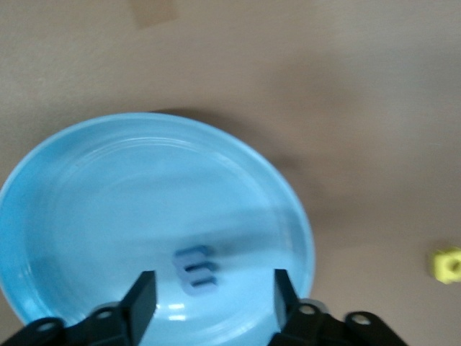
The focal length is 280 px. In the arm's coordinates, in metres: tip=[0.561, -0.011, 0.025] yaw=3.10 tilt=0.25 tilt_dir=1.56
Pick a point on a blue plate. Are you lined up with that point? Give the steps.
Blue plate: at (122, 191)
Where the gripper would land: (217, 250)
Error right in the image ~ -0.059 m
Error up in the image ~ 0.047 m
Image right, in the arm's axes = (cos(yaw), sin(yaw)) = (cos(3.10), sin(3.10)) = (-0.999, 0.042)
Image up, in the arm's axes = (-sin(yaw), cos(yaw)) = (-0.042, -0.999)
Move = error right * image right + error up * image up = -0.059 * (-0.999, 0.042) + 0.047 * (-0.042, -0.999) = (0.057, -0.049) m
Goal = tip + move = (0.561, -0.011) + (0.057, -0.049) = (0.618, -0.060) m
Length of the move = sqrt(0.057**2 + (-0.049)**2) = 0.075 m
Lined up (within 0.02 m)? 0.075 >= 0.02, so no
